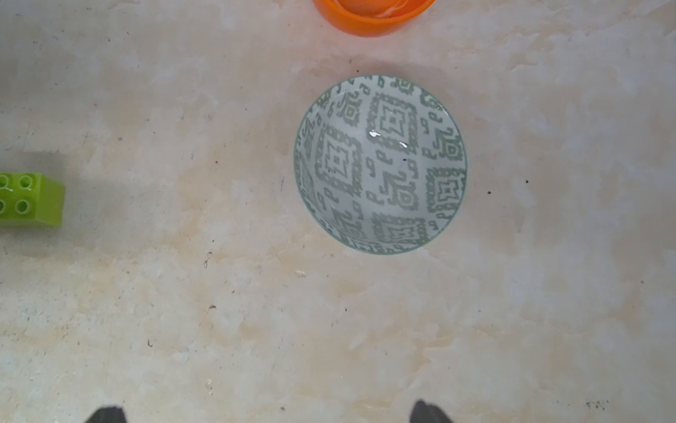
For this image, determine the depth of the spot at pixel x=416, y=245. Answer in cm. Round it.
28 centimeters.
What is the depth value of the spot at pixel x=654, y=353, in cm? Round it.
36 centimeters.
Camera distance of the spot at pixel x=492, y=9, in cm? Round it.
37 centimeters.
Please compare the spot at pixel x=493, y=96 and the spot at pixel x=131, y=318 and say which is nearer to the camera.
The spot at pixel x=131, y=318.
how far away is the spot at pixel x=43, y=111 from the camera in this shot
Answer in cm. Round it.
30 centimeters.
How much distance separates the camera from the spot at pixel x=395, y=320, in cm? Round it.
33 centimeters.
